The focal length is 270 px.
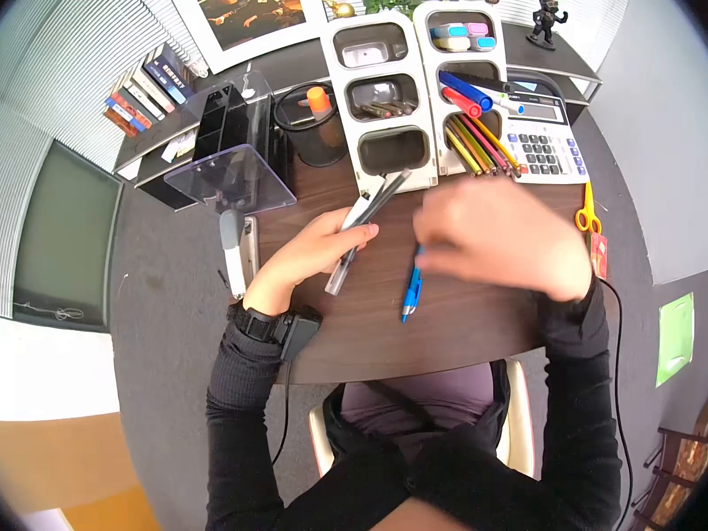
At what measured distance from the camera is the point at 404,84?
0.315m

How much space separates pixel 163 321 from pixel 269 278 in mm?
1342

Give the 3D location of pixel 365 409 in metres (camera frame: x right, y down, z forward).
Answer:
(0.022, 0.266, 0.450)

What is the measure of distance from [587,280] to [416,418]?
357 mm

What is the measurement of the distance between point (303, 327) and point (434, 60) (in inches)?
13.08

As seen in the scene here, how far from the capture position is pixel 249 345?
268 mm

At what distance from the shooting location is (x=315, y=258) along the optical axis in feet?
0.872

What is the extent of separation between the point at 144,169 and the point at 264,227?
1.138 meters

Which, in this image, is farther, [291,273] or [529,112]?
[529,112]

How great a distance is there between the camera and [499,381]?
1.752 ft

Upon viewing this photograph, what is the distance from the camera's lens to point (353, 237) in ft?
0.884

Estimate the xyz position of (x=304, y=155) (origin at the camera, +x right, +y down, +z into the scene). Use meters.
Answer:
(-0.073, -0.164, 0.379)

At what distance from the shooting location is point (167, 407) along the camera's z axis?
1096 millimetres

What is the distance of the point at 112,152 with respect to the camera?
3.988 ft

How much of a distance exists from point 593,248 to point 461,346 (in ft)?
0.816

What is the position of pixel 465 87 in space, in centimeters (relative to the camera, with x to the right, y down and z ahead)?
(13.1, -20.3, 24.5)

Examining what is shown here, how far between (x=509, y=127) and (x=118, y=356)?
216.0 cm

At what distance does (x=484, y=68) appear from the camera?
0.920 ft

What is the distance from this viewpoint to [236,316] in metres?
0.272
